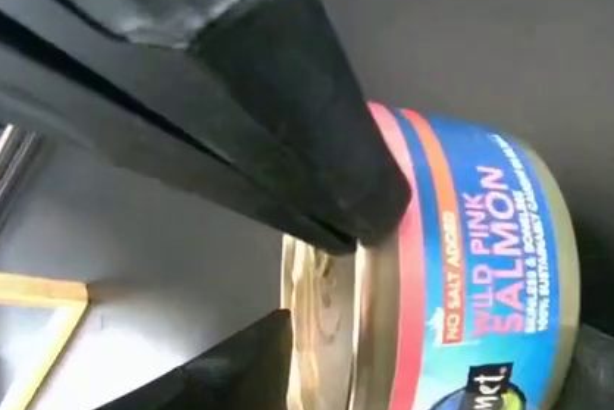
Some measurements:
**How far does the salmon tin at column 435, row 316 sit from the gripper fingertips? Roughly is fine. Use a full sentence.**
Measured at the fingertips, my distance to the salmon tin at column 435, row 316 is 3 cm.

